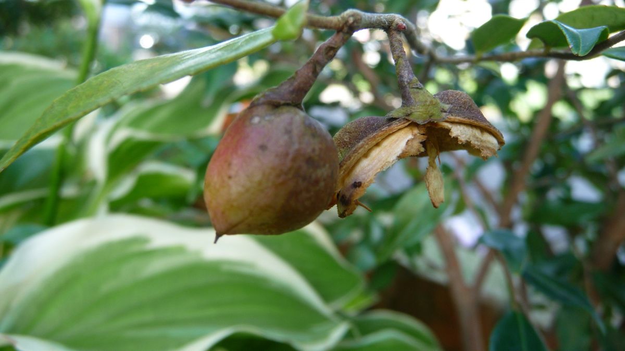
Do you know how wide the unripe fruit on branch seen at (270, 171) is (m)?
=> 0.021 metres, roughly.
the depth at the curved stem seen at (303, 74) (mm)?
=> It's about 105 millimetres away.
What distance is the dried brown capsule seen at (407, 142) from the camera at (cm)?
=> It's 10.6 centimetres away.
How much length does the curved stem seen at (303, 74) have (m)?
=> 0.018 metres, roughly.
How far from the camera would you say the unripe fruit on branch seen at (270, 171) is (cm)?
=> About 10.0 centimetres.
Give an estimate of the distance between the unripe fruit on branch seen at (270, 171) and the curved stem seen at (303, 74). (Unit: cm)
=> The distance is about 1.6 centimetres.
